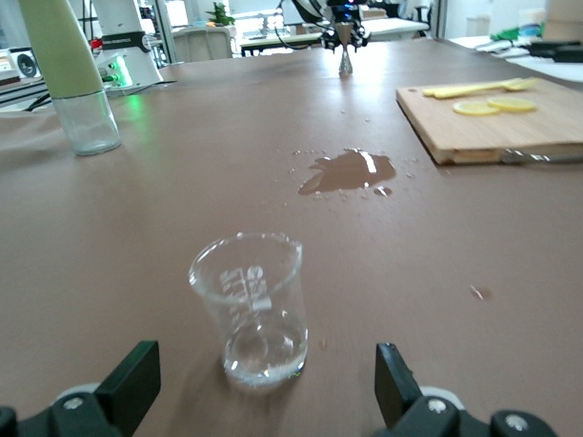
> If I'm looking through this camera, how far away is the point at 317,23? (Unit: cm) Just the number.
97.7
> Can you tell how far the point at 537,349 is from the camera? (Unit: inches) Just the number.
7.0
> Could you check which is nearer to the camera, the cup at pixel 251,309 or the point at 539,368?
point at 539,368
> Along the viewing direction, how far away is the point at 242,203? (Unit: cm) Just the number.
35.2
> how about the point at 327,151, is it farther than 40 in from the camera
nope
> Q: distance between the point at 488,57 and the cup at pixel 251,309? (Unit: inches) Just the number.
41.4
